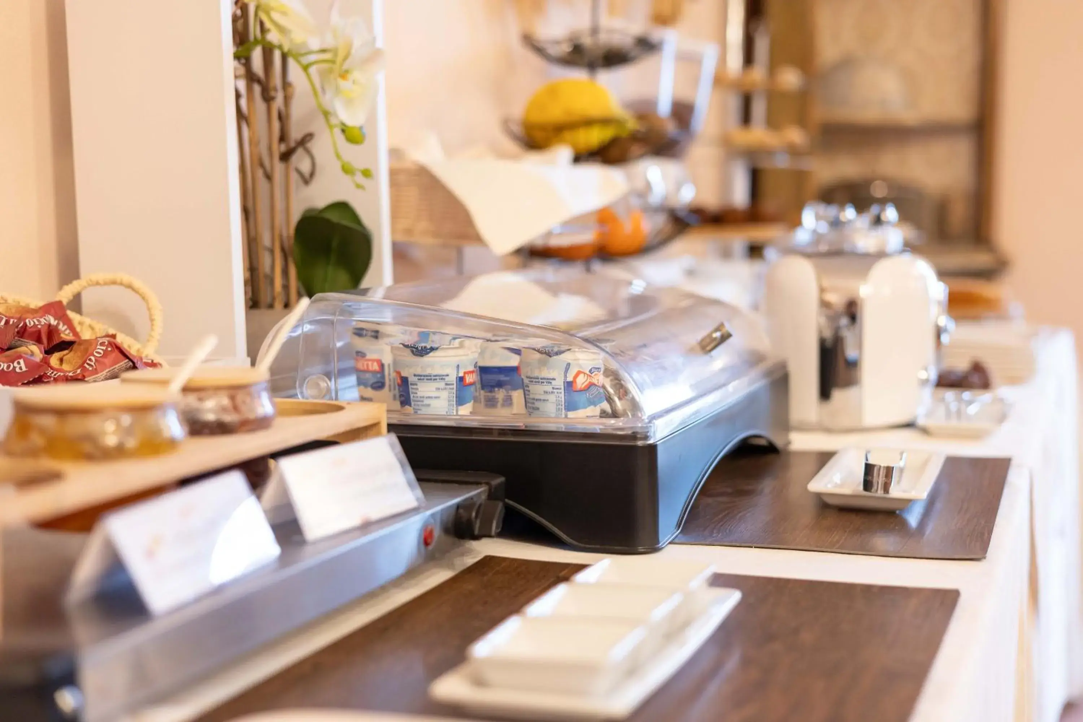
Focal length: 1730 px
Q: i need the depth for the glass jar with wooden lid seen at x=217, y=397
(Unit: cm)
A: 122.1 cm
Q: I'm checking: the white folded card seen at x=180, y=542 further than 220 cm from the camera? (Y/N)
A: N
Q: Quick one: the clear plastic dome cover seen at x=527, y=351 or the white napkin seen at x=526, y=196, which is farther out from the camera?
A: the white napkin
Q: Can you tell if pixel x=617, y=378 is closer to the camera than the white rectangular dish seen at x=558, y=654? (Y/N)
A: N
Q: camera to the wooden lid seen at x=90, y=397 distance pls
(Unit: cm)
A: 111.4 cm
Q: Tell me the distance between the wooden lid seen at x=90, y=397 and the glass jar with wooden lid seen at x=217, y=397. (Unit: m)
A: 0.123 m
